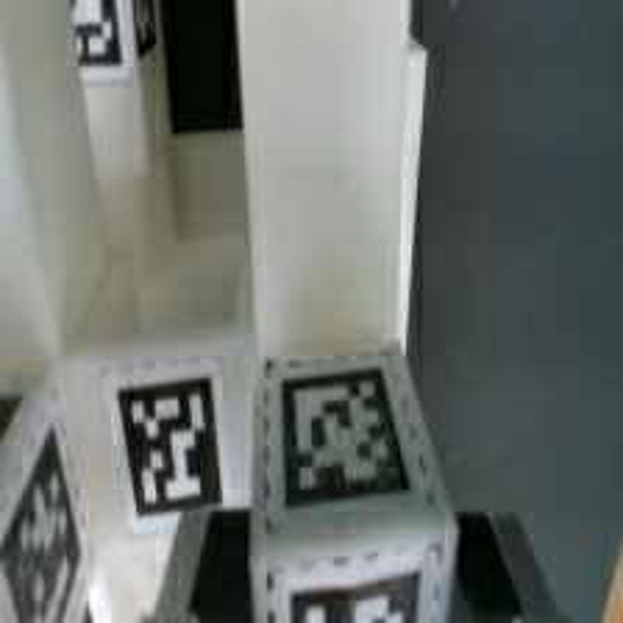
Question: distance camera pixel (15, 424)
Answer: 0.085m

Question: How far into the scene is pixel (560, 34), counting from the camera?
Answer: 0.186m

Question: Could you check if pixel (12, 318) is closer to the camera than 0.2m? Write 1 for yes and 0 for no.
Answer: 1

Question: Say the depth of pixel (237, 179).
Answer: 0.184m

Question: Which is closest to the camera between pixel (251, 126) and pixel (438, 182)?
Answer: Pixel (251, 126)

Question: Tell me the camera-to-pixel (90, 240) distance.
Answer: 0.109m

